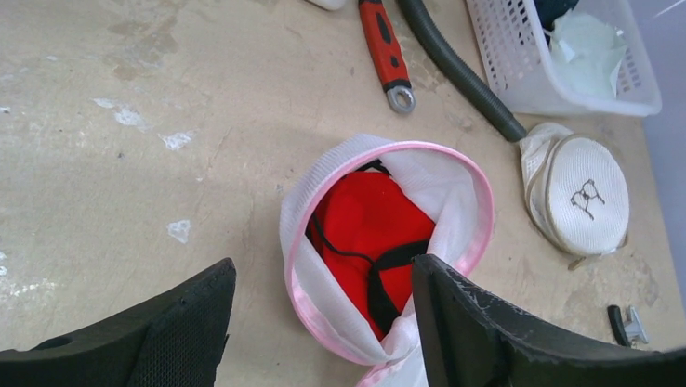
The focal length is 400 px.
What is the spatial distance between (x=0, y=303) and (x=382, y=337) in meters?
0.238

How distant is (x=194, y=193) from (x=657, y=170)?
806 millimetres

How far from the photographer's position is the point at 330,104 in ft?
1.267

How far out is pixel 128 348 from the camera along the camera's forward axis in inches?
3.02

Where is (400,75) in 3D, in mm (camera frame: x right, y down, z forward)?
(61, -125, 424)

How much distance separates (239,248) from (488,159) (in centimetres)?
32.1

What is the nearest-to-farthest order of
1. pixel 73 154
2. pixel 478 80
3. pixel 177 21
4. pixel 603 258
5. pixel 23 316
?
pixel 23 316
pixel 73 154
pixel 177 21
pixel 478 80
pixel 603 258

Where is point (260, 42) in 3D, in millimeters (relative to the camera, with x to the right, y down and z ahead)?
(-75, -138, 366)

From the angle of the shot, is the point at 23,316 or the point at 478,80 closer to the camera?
the point at 23,316

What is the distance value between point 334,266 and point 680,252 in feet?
2.318

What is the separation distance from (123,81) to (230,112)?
80 mm

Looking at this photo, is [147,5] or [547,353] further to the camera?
[147,5]

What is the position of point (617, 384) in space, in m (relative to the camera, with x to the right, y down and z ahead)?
(0.032, 0.022, 0.045)

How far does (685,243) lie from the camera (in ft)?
2.156

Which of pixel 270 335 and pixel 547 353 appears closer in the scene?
pixel 547 353

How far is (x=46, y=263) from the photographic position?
24.6 centimetres

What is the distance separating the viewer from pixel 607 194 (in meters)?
0.521

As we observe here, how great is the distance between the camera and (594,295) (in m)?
0.516

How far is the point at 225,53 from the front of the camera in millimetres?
346

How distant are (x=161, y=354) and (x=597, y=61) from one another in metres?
0.640

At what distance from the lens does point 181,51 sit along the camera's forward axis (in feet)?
1.071

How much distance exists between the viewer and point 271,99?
14.02 inches

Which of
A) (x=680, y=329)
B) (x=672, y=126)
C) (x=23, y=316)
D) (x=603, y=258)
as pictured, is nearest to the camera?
(x=23, y=316)
